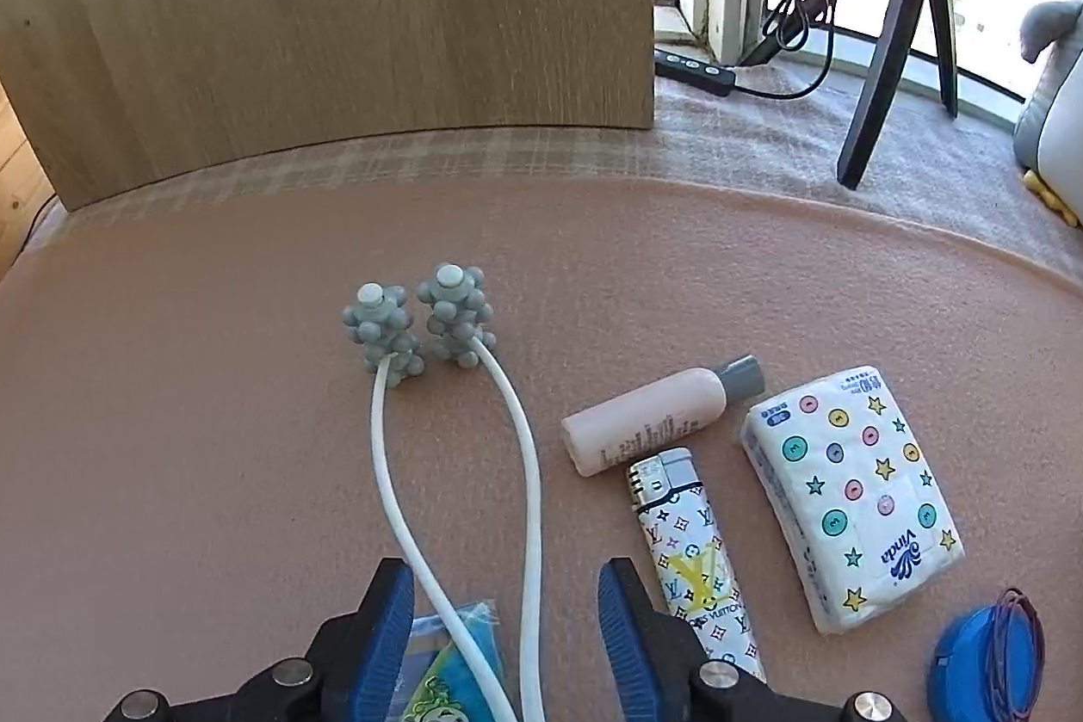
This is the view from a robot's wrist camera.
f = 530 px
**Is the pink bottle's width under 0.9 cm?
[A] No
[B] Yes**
[A]

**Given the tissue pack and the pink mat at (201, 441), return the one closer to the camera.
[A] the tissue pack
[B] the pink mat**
[A]

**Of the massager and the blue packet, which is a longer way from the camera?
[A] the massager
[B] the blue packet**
[A]

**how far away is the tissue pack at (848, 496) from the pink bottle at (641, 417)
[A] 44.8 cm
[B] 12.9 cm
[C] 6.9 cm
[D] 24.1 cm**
[C]

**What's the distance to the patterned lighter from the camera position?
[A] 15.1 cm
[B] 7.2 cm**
[A]

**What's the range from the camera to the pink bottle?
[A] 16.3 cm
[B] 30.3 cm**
[A]

